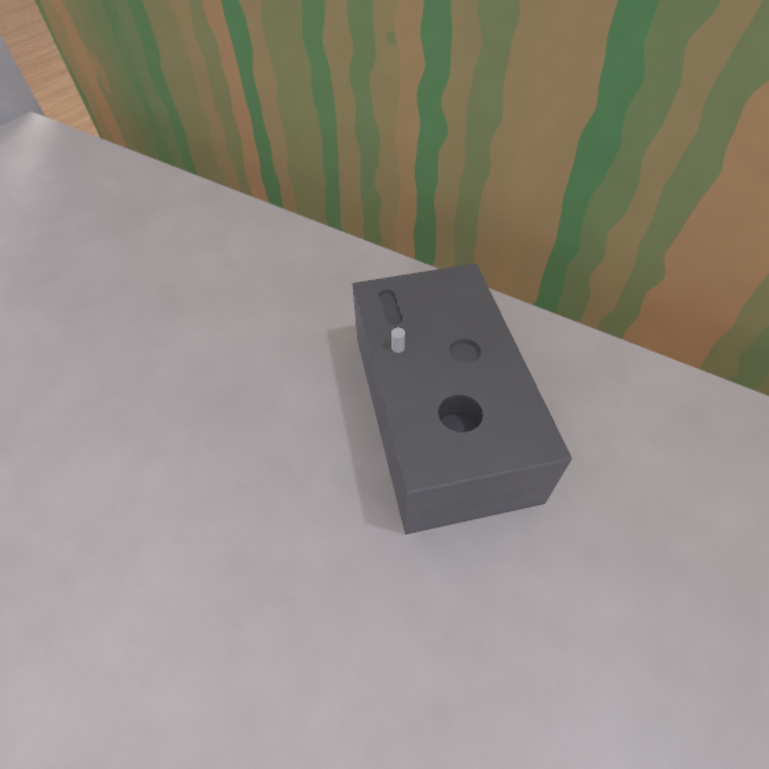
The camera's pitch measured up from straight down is 36 deg.
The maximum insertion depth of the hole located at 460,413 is 2 cm.
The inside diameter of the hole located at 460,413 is 2 cm.
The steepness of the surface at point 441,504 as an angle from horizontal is 90 deg.
